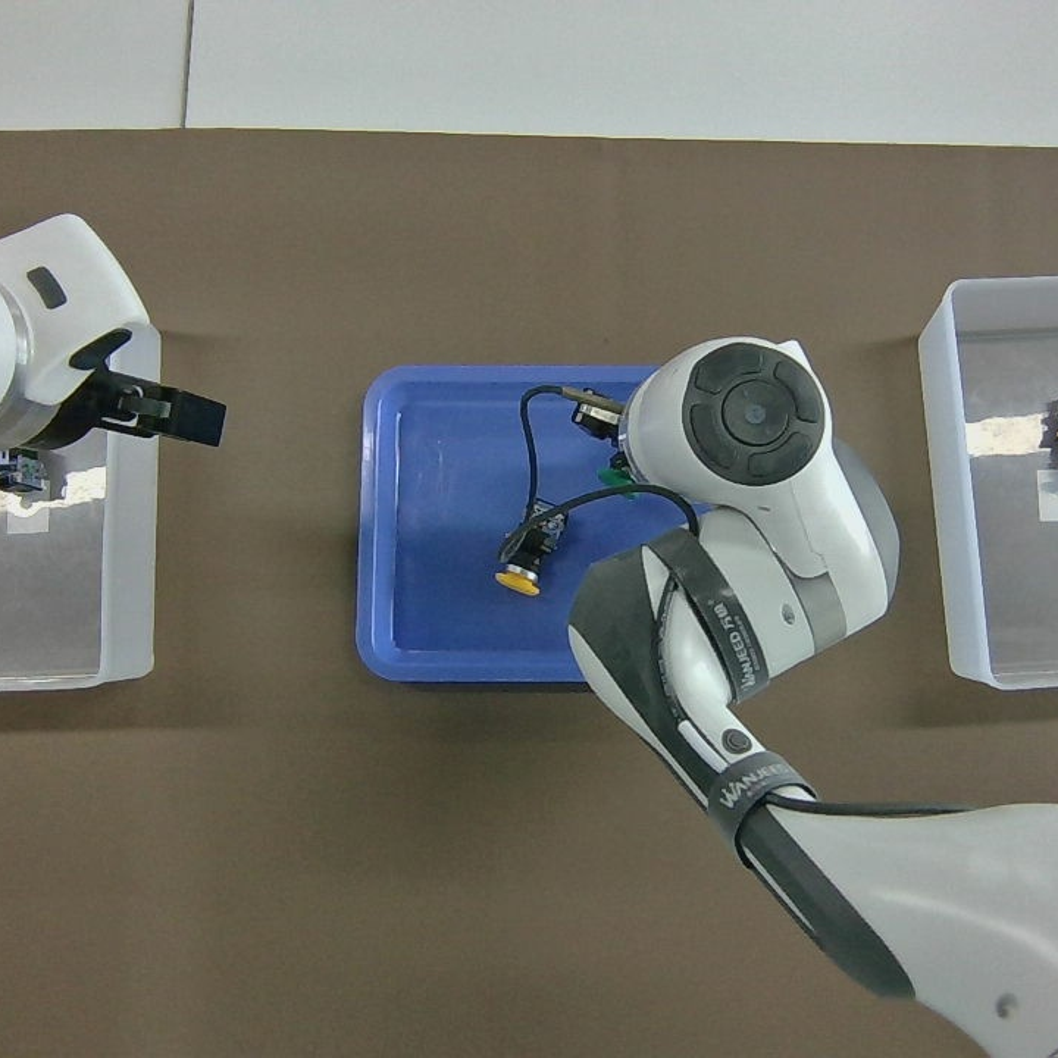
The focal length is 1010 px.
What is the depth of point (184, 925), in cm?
82.5
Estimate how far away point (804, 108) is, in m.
0.939
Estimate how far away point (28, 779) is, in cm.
84.1
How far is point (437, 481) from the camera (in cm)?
88.3
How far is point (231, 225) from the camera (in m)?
0.915
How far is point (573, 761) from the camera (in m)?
0.854
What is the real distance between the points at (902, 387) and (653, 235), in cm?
26.4
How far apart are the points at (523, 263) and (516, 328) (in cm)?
6.3
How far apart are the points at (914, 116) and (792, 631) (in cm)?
63.0
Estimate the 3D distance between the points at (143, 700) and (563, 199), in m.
0.574
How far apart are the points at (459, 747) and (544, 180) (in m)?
0.515
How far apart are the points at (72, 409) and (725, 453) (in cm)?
34.9
